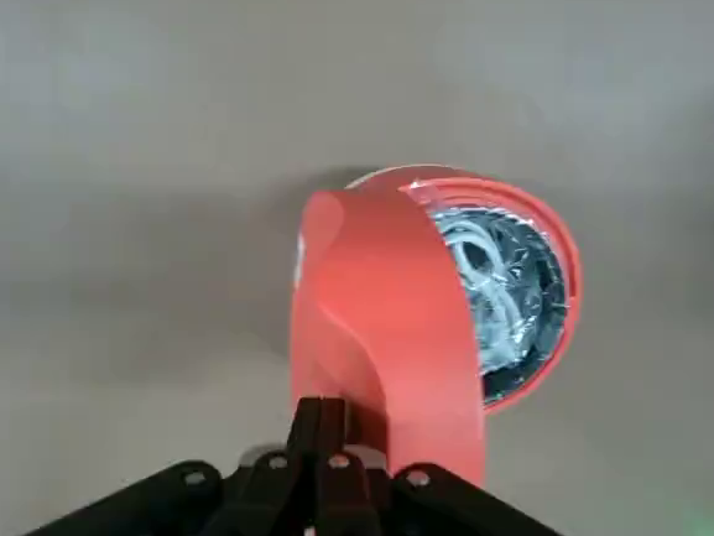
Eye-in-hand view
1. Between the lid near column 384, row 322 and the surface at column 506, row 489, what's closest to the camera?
The lid near column 384, row 322.
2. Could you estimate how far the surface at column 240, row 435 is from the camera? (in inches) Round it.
19 in.
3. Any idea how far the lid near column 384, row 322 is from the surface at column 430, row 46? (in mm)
338 mm.
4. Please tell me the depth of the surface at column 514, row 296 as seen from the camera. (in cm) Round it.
30 cm.
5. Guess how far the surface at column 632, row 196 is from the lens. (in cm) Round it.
48 cm.
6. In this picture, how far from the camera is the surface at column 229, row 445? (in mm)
497 mm.
